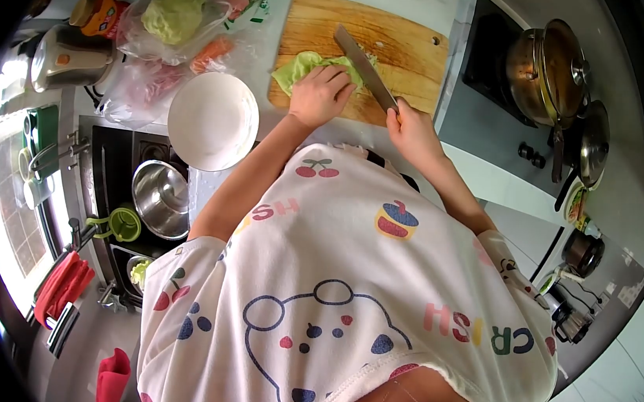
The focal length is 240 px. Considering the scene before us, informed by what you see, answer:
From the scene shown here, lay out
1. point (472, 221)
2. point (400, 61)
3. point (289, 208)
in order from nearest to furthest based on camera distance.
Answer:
1. point (289, 208)
2. point (472, 221)
3. point (400, 61)

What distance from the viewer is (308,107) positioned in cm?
38.9

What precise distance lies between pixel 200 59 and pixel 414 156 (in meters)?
0.418

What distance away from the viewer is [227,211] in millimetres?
322

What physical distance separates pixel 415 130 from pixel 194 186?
18.85 inches

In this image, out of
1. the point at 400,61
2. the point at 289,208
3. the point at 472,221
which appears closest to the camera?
the point at 289,208

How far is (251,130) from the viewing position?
1.441 feet

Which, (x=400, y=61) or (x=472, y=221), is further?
(x=400, y=61)

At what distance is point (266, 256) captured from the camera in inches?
7.61

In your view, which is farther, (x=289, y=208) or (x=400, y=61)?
(x=400, y=61)

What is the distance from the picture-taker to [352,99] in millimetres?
445

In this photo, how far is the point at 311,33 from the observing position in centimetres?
38.1

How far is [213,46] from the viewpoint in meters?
0.350

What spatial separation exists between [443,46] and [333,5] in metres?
0.257

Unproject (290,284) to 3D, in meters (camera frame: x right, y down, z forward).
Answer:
(-0.025, 0.065, 0.179)

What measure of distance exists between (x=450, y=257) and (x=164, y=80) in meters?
0.557

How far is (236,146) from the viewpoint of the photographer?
462 mm

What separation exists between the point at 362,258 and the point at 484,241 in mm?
203

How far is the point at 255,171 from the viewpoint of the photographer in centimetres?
35.8

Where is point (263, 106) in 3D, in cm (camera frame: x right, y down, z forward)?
(-12.0, -18.6, 44.7)

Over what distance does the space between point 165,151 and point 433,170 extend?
77.3 cm

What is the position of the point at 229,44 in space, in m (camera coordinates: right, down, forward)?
(-0.176, -0.283, 0.351)
